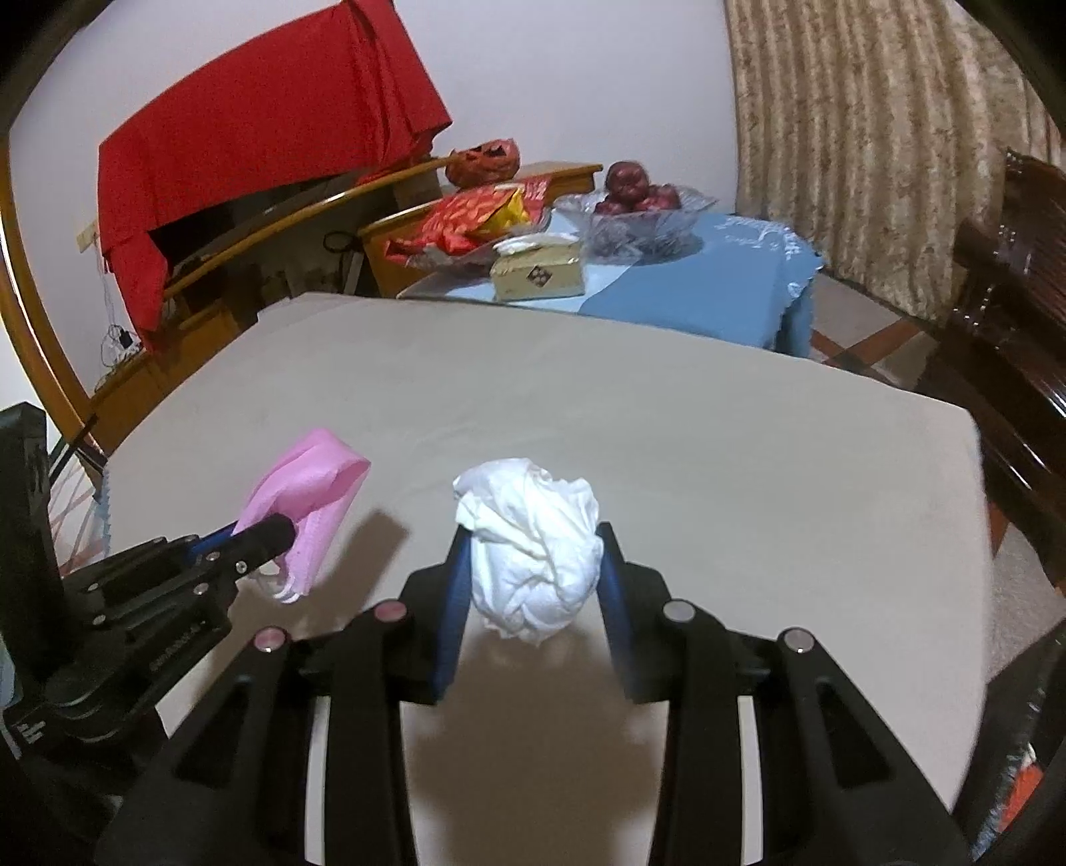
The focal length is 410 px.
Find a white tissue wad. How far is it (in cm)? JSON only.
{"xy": [534, 548], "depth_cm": 10.8}
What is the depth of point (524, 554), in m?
0.110
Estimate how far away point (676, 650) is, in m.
0.069
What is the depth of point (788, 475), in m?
0.251
